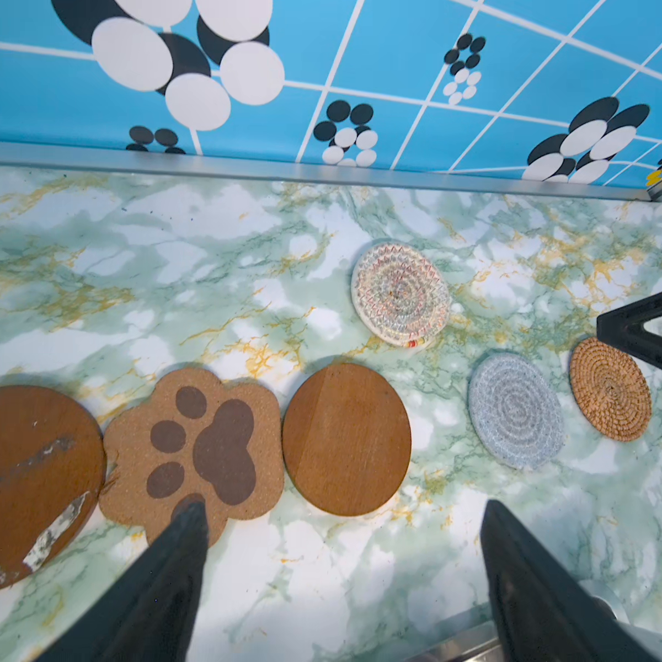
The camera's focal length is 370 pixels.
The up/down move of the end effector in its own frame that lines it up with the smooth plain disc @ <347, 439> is 0.135 m down.
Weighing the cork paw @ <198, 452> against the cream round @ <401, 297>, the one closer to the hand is the cork paw.
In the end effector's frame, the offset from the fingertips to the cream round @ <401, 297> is 0.065 m to the right, 0.067 m down and 0.274 m forward.
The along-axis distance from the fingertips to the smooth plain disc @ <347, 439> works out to 0.163 m.
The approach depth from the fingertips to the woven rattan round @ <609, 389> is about 0.267 m.
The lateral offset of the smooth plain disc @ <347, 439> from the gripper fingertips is 0.008 m to the right.
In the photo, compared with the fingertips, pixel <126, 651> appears lower.
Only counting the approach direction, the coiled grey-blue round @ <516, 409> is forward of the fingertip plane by 0.221 m.
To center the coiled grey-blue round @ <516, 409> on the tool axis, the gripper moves 0.174 m to the right and 0.156 m down.
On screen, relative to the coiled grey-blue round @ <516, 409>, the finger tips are lower.
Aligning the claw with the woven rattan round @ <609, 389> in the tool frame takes 0.301 m to the right and 0.170 m down.
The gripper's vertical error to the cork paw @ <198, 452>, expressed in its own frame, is 0.120 m down.
